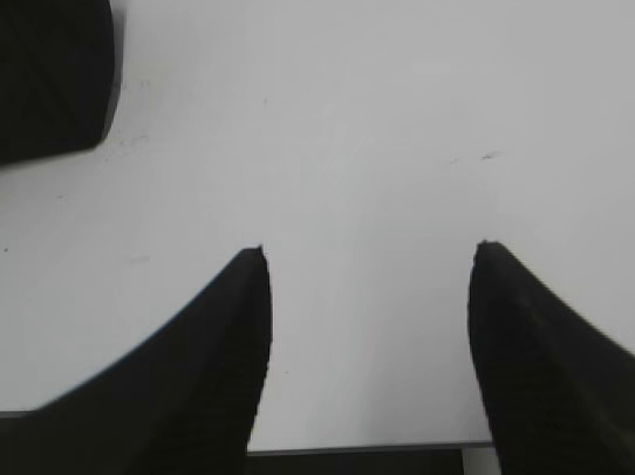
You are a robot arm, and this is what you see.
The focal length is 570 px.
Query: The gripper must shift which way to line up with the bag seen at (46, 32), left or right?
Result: left
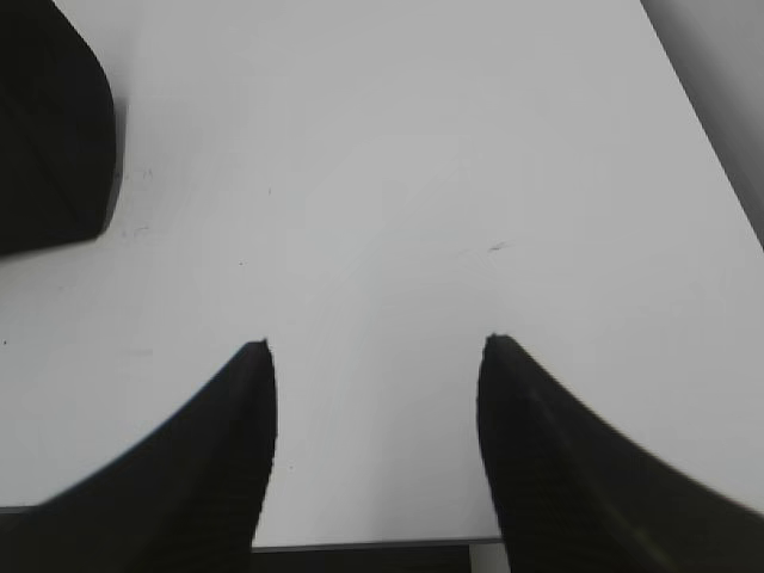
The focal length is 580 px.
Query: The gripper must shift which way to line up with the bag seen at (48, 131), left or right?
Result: left
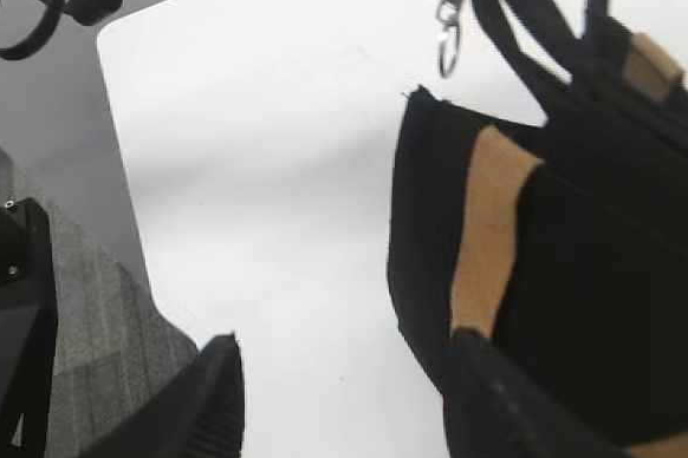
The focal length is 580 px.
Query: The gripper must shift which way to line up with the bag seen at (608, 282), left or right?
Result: right
